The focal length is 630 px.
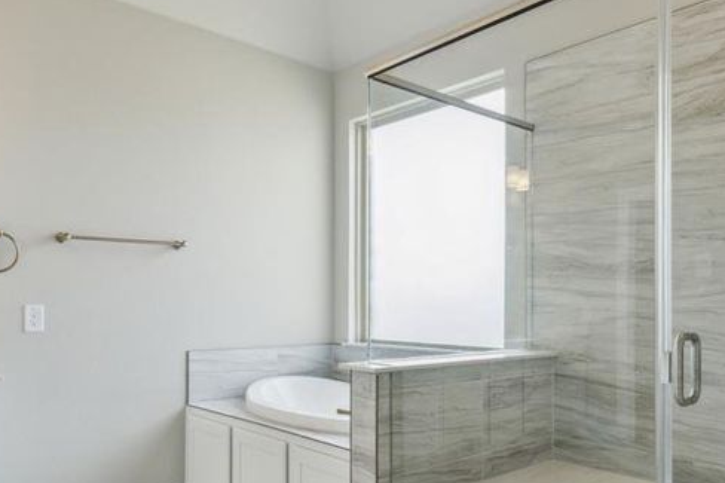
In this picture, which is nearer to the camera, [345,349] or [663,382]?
[663,382]

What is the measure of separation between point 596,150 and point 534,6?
1.70 ft

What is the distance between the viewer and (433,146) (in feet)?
8.53

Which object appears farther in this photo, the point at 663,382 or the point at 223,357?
the point at 223,357

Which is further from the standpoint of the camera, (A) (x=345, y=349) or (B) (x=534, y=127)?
(A) (x=345, y=349)

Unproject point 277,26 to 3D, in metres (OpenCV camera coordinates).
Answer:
(-0.48, -1.19, 3.60)

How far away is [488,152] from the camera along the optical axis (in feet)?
7.93

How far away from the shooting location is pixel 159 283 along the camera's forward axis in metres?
3.09

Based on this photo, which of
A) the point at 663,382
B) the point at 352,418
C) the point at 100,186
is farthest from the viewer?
the point at 100,186

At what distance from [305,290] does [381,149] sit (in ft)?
4.10

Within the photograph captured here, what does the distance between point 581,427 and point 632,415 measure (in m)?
0.22

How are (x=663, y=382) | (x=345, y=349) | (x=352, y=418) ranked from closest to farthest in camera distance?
1. (x=663, y=382)
2. (x=352, y=418)
3. (x=345, y=349)

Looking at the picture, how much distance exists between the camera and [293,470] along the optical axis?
244cm

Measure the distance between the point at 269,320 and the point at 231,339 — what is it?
10.7 inches

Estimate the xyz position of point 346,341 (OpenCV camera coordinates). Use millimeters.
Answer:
(-98, 609, 3739)

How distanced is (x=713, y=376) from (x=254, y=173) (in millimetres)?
2484

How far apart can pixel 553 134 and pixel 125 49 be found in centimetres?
205

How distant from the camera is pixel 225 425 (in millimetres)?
2839

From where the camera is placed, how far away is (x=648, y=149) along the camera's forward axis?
6.41 ft

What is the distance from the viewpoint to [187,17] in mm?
3271

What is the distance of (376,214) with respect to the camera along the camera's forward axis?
2.75m

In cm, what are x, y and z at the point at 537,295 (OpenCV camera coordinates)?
(62, 20, 226)

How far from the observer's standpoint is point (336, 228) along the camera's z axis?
3.89 metres
